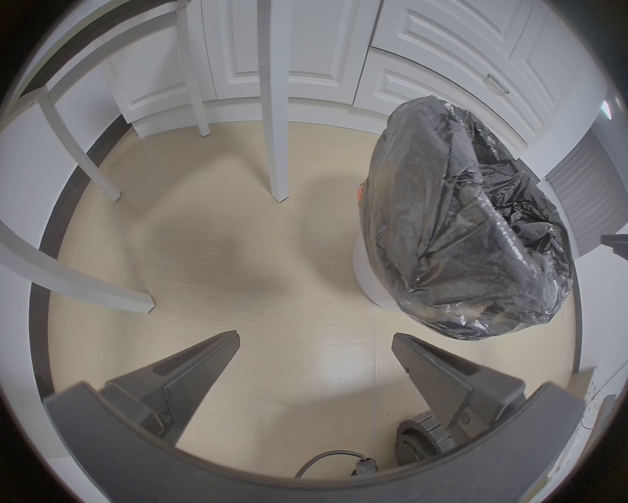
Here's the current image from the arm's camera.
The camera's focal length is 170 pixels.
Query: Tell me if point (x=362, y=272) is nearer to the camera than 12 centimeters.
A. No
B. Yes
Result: A. No
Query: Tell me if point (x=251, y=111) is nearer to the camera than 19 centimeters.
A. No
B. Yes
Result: A. No
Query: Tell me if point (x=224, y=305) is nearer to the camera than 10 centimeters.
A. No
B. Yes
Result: A. No
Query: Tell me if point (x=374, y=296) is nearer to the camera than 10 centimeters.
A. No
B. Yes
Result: A. No
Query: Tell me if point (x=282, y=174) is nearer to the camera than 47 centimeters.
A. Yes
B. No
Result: A. Yes
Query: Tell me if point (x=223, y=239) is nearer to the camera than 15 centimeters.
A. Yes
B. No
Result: B. No
